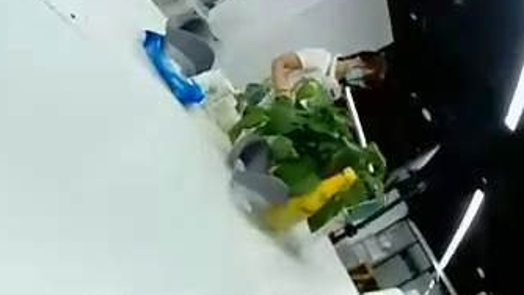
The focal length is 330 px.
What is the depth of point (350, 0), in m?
3.06
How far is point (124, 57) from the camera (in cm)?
41.4
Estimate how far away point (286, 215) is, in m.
0.67
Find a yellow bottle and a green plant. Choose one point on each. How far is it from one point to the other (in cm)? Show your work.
Yellow bottle: pixel (283, 215), depth ≈ 67.2 cm
Green plant: pixel (306, 132), depth ≈ 67.2 cm
Offset across the image ≈ 17.6 cm
Depth offset = 67.2 − 67.2 = 0.0 cm
Distance = √(offset across the image² + depth offset²) = √(17.6² + 0.0²) = 17.6 cm
